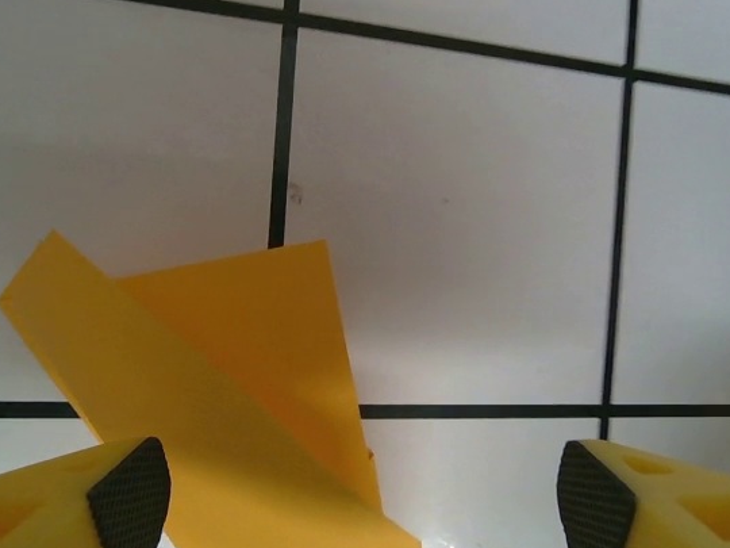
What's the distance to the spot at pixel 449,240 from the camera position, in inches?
5.8 inches
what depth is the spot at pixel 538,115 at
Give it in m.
0.151 meters
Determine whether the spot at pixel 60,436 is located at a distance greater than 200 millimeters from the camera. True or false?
False
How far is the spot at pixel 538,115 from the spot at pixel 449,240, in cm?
4.4 centimeters
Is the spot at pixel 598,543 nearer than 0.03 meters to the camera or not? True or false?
False
